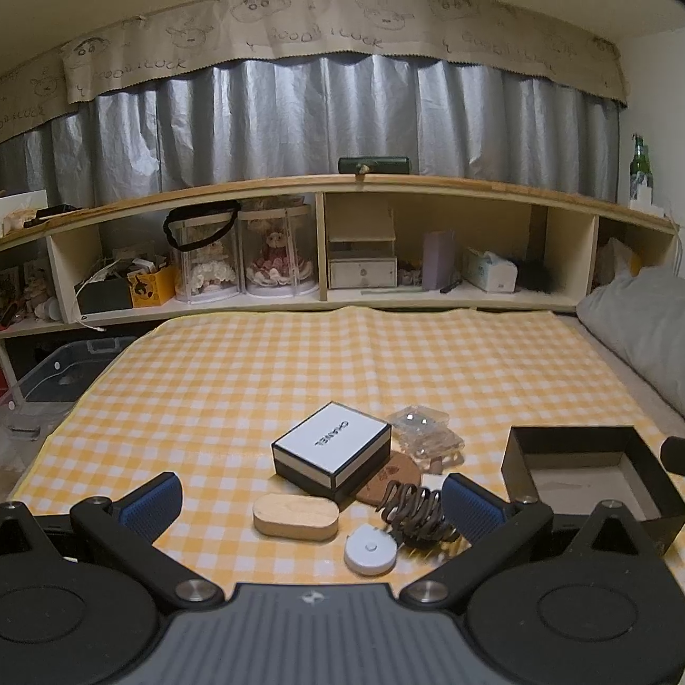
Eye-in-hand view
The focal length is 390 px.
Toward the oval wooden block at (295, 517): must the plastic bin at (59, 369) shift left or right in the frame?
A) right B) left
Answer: A)
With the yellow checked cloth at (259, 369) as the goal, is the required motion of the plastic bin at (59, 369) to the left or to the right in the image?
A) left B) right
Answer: B)
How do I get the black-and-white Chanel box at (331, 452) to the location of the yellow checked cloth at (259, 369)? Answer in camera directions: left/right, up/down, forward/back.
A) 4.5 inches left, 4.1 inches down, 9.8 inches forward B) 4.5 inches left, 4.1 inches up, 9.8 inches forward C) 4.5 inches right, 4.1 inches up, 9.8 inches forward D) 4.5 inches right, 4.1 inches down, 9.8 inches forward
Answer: B)
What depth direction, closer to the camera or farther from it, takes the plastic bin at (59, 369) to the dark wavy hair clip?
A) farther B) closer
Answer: B)
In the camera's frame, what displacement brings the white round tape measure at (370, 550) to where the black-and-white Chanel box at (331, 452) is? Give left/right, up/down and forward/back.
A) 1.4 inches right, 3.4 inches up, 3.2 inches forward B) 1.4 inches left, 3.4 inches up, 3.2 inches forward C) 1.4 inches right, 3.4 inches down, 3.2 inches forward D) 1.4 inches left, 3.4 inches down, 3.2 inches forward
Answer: B)
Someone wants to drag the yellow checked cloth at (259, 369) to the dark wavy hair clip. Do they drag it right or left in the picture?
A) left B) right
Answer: B)
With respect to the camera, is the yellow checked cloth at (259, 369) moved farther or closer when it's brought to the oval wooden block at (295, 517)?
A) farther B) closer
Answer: B)
